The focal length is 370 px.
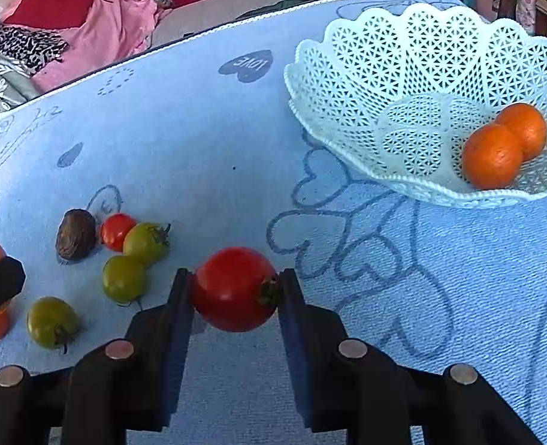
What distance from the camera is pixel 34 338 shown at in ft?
0.626

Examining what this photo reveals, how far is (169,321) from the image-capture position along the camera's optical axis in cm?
8.9

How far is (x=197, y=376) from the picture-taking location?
0.181m

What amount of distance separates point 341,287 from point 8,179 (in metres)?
0.393

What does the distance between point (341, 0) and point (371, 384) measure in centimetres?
51.4

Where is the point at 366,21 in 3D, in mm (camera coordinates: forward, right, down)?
(264, 81, -162)

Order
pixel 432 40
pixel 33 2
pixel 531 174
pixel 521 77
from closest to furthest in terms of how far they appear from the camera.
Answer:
pixel 531 174, pixel 521 77, pixel 432 40, pixel 33 2

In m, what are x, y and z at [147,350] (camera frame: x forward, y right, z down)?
(0.079, -0.029, 0.031)

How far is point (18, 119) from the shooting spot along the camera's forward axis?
47.2cm

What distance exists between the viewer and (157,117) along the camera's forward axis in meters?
0.352

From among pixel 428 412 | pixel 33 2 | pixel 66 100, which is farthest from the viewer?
pixel 33 2

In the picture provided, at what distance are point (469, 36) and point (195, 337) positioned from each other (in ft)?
1.003

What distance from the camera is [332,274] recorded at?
0.198m

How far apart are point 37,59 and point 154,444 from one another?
136.5 centimetres

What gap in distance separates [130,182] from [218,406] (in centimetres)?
20.5

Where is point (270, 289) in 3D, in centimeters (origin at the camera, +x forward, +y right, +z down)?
(11.1, -0.1, 2.0)

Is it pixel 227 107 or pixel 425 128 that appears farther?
pixel 227 107

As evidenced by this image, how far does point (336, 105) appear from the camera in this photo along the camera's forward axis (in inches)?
9.88

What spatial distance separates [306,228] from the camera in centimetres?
22.3

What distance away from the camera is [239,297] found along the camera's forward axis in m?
0.109

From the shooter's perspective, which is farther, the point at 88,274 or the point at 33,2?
the point at 33,2

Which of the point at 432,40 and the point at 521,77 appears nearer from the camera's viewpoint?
the point at 521,77

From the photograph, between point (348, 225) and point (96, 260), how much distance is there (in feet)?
0.587
